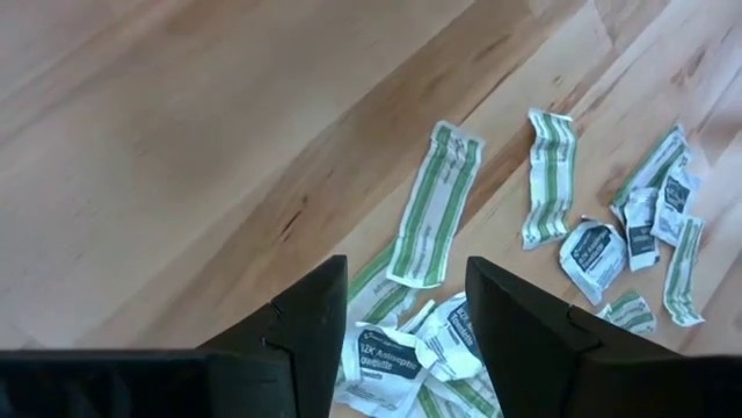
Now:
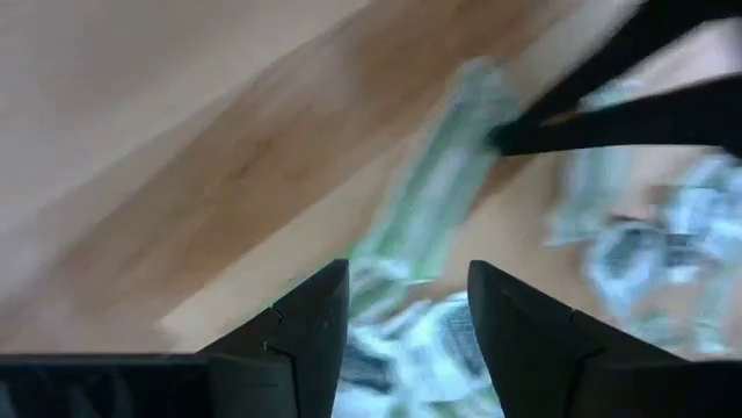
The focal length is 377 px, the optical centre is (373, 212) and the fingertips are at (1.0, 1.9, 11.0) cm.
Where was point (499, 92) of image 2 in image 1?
[465, 139]
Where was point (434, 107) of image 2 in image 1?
[423, 155]
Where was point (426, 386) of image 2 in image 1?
[439, 369]
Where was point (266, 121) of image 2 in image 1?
[304, 184]
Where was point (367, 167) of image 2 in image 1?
[379, 205]
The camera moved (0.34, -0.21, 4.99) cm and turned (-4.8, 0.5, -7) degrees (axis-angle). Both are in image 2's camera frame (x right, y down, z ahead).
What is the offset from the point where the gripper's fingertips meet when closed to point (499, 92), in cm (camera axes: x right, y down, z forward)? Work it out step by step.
Match in image 1: (465, 139)
Lens distortion: small
Without the rotation = (465, 139) rotated by (4.8, -0.5, 7) degrees = (474, 118)
Disparity in y = 118 - 92 = 26 px
Pixels from centre = 118 - 212 = -94 px
Depth = (focal length · move down - pixels from centre · move ahead) / disparity = (377 · (-0.21) - (-94) · 4.99) / 26 = (-79.17 - (-469.06)) / 26 = 389.89 / 26 = 15.0 cm
Right of the camera = (x - centre x) · depth / focal length = (499 - 373) · 15.0 / 377 = 5.0 cm
Down from the camera = (y - centre y) · depth / focal length = (92 - 212) · 15.0 / 377 = -4.8 cm
From the fingertips = (right, down, depth) - fingertips = (5.0, -4.8, 15.0) - (1.0, 1.9, 11.0) = (4.0, -6.7, 4.0) cm
Between the fingers? no
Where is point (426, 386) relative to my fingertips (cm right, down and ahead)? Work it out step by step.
Match in image 1: (439, 369)
Lens distortion: small
Without the rotation = (439, 369) rotated by (4.8, -0.5, 7) degrees = (417, 339)
Disparity in y = 339 - 386 = -47 px
Pixels from centre = 339 - 212 = 127 px
Depth = (focal length · move down - pixels from centre · move ahead) / disparity = (377 · (-0.21) - 127 · 4.99) / (-47) = (-79.17 - 633.73) / (-47) = -712.9 / (-47) = 15.2 cm
Right of the camera = (x - centre x) · depth / focal length = (426 - 373) · 15.2 / 377 = 2.1 cm
Down from the camera = (y - centre y) · depth / focal length = (386 - 212) · 15.2 / 377 = 7.0 cm
From the fingertips = (right, down, depth) - fingertips = (2.1, 7.0, 15.2) - (1.0, 1.9, 11.0) = (1.1, 5.1, 4.2) cm
Between the fingers? no
